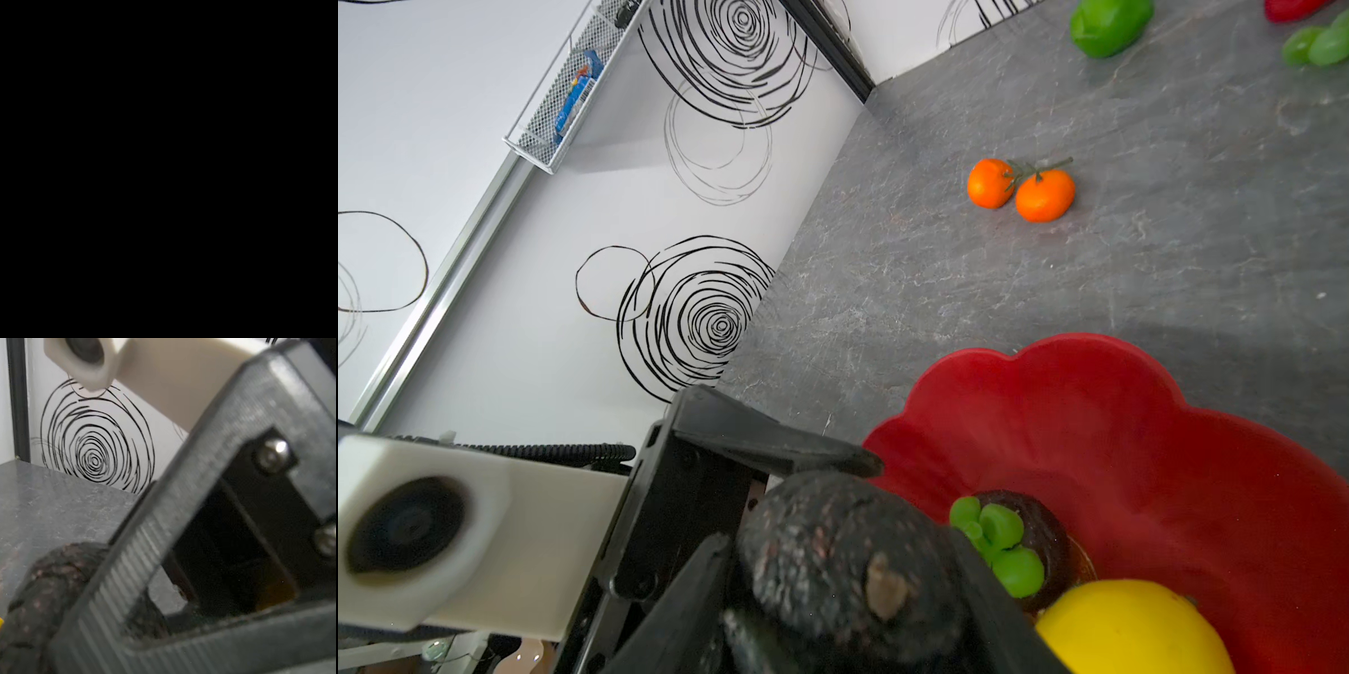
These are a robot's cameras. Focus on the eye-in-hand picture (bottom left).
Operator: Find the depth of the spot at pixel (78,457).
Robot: 76.6 cm.
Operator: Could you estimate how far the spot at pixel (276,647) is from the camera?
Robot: 6.8 cm.
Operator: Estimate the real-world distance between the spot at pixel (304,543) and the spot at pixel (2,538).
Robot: 48.0 cm.
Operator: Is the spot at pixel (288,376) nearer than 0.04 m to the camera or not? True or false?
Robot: False.
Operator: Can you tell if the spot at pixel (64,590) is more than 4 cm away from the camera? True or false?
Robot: True.
